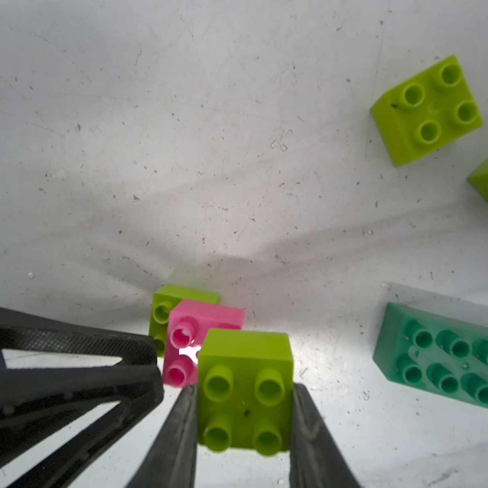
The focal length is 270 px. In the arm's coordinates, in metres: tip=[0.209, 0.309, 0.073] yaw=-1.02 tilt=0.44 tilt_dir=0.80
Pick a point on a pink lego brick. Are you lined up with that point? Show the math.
Pink lego brick: pixel (194, 317)
Where the gripper would land: (249, 399)
Error right in the image ≈ -0.026 m
Error up in the image ≈ 0.019 m
Image right, in the arm's axes = (cos(yaw), sin(yaw)) = (cos(-1.02), sin(-1.02)) = (0.523, -0.852)
Image up, in the arm's axes = (-sin(yaw), cos(yaw)) = (0.852, 0.523)
Move = error right * image right + error up * image up = -0.026 * (0.523, -0.852) + 0.019 * (0.852, 0.523) = (0.003, 0.032) m
Target = tip + move = (0.209, 0.309) + (0.003, 0.032) = (0.212, 0.341) m
Length of the move = sqrt(0.003^2 + 0.032^2) = 0.032 m
Lined up (within 0.02 m)? 0.032 >= 0.02, so no
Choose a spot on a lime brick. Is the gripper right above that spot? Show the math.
Lime brick: pixel (246, 361)
Where the gripper would land: (249, 399)
Error right in the image ≈ 0.000 m
Error up in the image ≈ 0.015 m
Image right, in the arm's axes = (cos(yaw), sin(yaw)) = (cos(-1.02), sin(-1.02)) = (0.523, -0.852)
Image up, in the arm's axes = (-sin(yaw), cos(yaw)) = (0.852, 0.523)
Move = error right * image right + error up * image up = 0.000 * (0.523, -0.852) + 0.015 * (0.852, 0.523) = (0.013, 0.008) m
Target = tip + move = (0.209, 0.309) + (0.013, 0.008) = (0.222, 0.317) m
Length of the move = sqrt(0.013^2 + 0.008^2) = 0.015 m
Lined up (within 0.02 m)? 0.015 < 0.02, so yes
